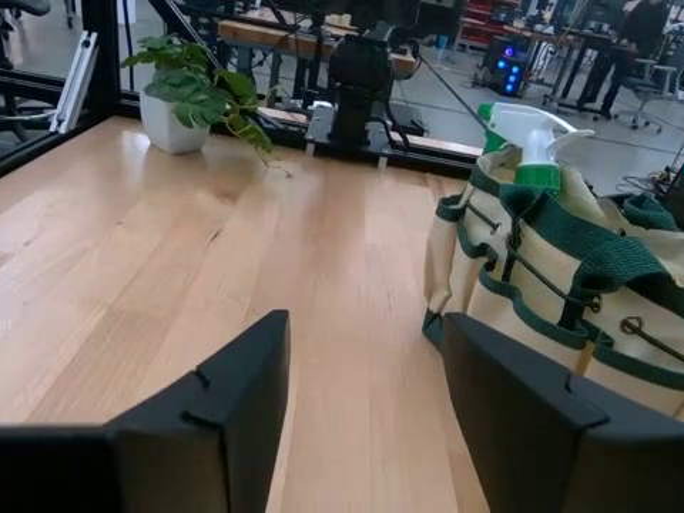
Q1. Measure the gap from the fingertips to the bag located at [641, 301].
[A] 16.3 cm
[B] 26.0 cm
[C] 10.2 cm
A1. A

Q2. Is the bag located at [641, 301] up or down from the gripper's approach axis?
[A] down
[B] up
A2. A

